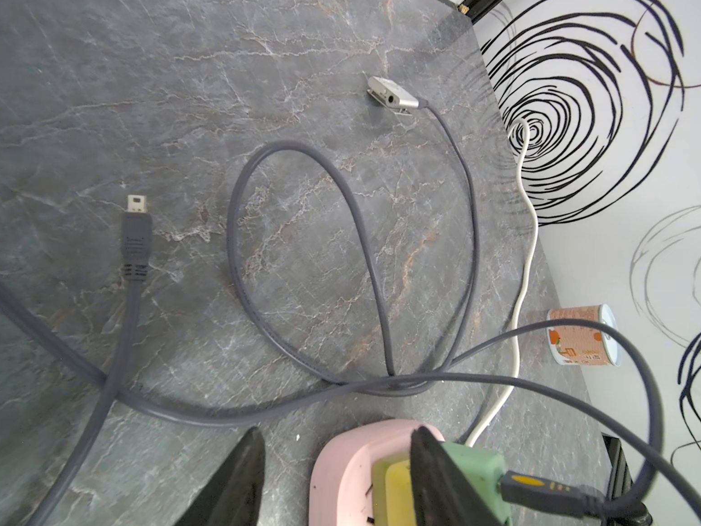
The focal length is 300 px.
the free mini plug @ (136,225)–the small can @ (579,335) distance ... 49.2cm.
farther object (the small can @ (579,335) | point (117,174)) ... The small can @ (579,335).
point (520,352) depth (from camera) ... 37.4cm.
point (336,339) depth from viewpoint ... 20.3cm.
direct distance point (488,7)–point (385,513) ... 64.8cm.
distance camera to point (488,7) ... 50.2cm.
